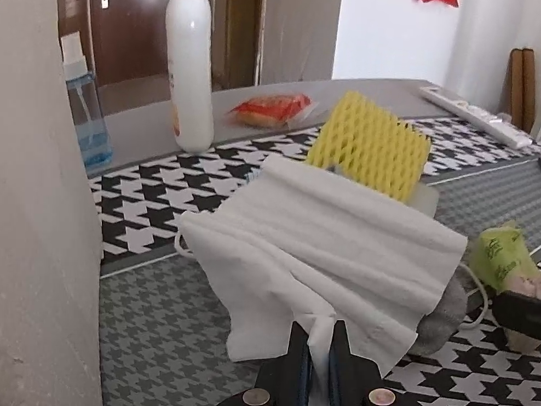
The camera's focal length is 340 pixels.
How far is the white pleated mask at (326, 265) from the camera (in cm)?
15.5
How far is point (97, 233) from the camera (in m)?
0.18
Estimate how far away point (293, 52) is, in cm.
150.2
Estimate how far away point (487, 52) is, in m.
1.58
